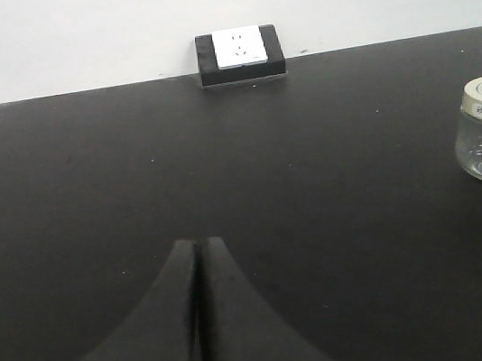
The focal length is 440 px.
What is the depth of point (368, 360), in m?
0.26
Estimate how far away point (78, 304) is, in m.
0.33
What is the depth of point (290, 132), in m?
0.56
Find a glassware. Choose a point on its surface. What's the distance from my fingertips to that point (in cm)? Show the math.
Where the fingertips would meet: at (199, 266), depth ≈ 12.0 cm
Glassware: at (480, 132), depth ≈ 38.0 cm
Ahead = object depth − fingertip depth = 38.0 − 12.0 = 26.0 cm
Right of the fingertips ≈ 23.8 cm
Down from the fingertips ≈ -5.0 cm
Total distance = √(ahead² + right² + down²) = √(26.0² + 23.8² + (-5.0)²) = 35.6 cm
